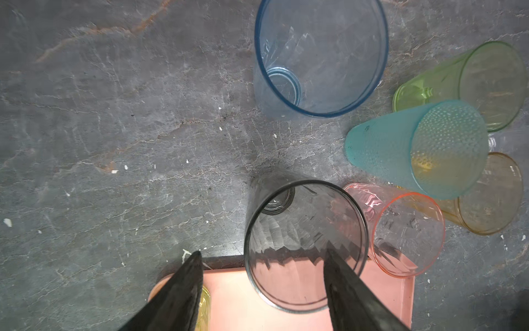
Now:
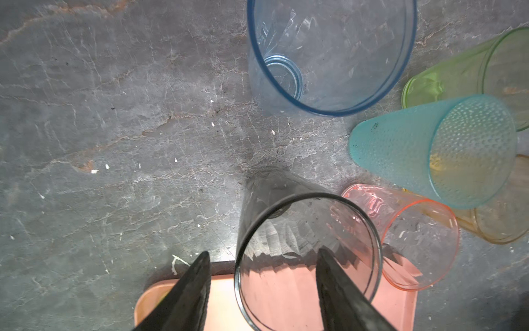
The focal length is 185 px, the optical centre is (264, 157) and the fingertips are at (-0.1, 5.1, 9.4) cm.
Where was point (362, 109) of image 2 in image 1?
[348, 111]
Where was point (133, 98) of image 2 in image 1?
[150, 105]
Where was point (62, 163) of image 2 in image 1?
[86, 164]
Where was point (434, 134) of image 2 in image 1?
[413, 134]
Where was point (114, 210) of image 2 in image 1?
[131, 207]
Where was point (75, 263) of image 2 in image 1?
[94, 256]
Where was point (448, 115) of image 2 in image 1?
[428, 118]
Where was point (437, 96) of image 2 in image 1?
[425, 100]
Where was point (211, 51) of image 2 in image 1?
[219, 64]
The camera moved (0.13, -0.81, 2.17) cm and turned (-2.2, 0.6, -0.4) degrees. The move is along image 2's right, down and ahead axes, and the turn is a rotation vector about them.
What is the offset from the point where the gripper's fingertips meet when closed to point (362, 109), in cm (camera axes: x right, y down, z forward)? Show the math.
Match in image 1: (348, 111)
Lens distortion: small
Without the rotation = (348, 111) rotated by (2.2, -0.6, 0.4) degrees = (347, 104)
Parallax in x = 347 - 362 = -15 px
Pixels from centre = 347 - 264 = 83 px
Depth = (focal length * move right - pixels from centre * move ahead) / parallax = (185 * 0.13 - 83 * 2.17) / (-15) = (24.05 - 180.11) / (-15) = -156.06 / (-15) = 10.4 cm
Right of the camera ~ 5.5 cm
Down from the camera ~ -2.5 cm
Offset = (right, down, depth) - fingertips = (5.5, -2.5, 10.4) - (-0.1, 5.1, 9.4) = (5.6, -7.6, 1.0) cm
Would the fingertips close on that exact spot? no
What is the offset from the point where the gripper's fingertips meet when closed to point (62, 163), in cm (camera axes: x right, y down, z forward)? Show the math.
Match in image 1: (86, 164)
Lens distortion: small
Without the rotation = (86, 164) rotated by (2.2, -0.6, 0.4) degrees = (82, 156)
Parallax in x = 82 - 62 = 20 px
Pixels from centre = 82 - 264 = -182 px
Depth = (focal length * move right - pixels from centre * move ahead) / parallax = (185 * 0.13 - (-182) * 2.17) / 20 = (24.05 - (-394.94)) / 20 = 418.99 / 20 = 20.9 cm
Right of the camera = (x - centre x) * depth / focal length = (62 - 264) * 20.9 / 185 = -22.8 cm
Down from the camera = (y - centre y) * depth / focal length = (163 - 157) * 20.9 / 185 = 0.7 cm
Offset = (right, down, depth) - fingertips = (-22.8, 0.7, 20.9) - (-0.1, 5.1, 9.4) = (-22.7, -4.4, 11.5) cm
Would the fingertips close on that exact spot? no
